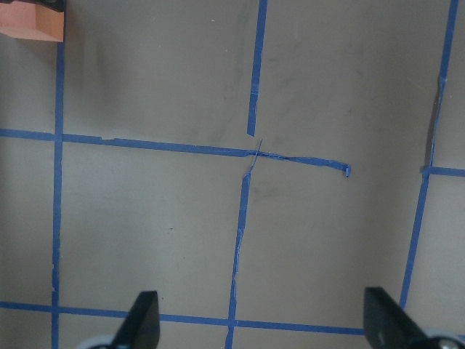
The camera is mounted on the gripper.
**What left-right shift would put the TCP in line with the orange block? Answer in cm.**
Left: 23.6 cm

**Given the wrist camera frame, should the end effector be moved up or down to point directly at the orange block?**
Up

